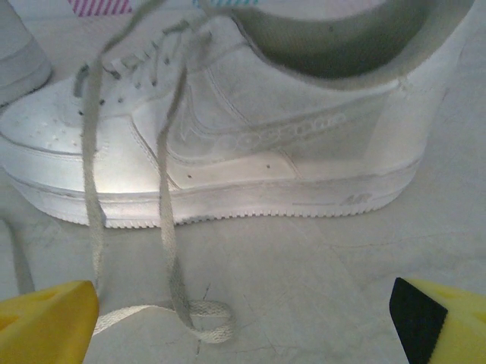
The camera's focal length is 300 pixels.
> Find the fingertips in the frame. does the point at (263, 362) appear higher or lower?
lower
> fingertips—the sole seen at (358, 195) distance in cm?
approximately 10.5 cm
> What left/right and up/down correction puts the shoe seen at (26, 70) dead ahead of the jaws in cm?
left by 21.9 cm; up by 4.3 cm
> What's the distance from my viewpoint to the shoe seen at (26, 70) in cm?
approximately 29.9 cm
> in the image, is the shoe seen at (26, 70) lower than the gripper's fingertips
no
